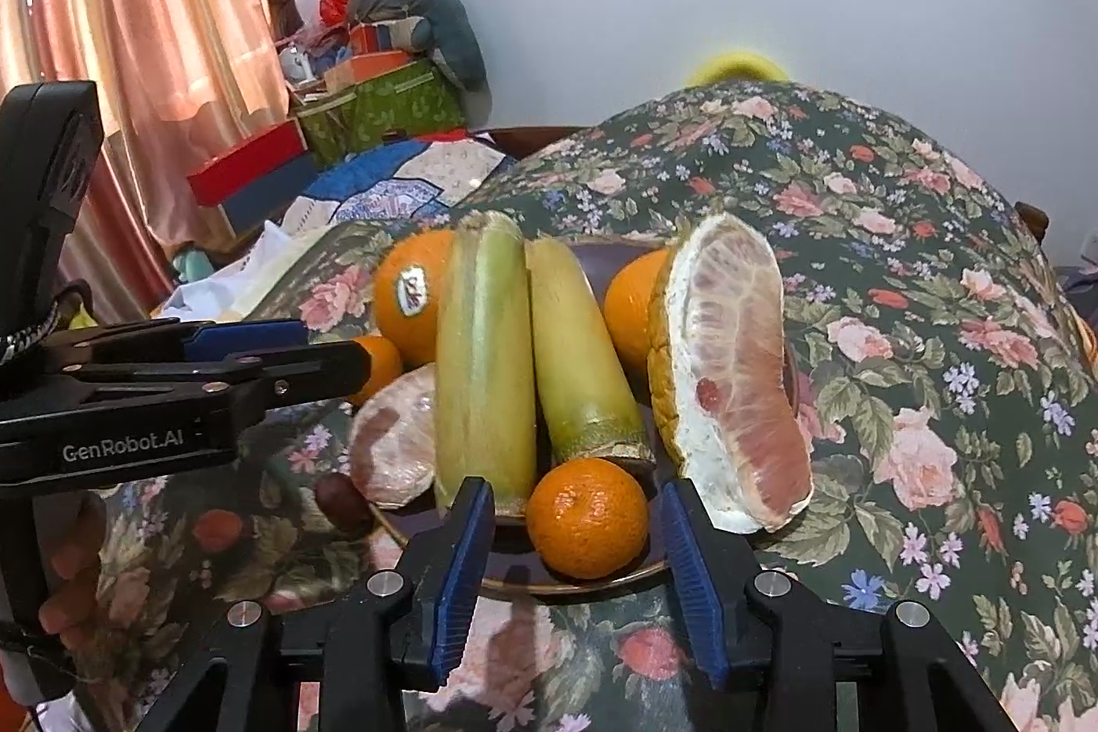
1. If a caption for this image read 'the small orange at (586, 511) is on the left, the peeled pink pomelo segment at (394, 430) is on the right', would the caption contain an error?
yes
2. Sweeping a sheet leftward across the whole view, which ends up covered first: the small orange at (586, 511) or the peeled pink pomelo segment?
the small orange
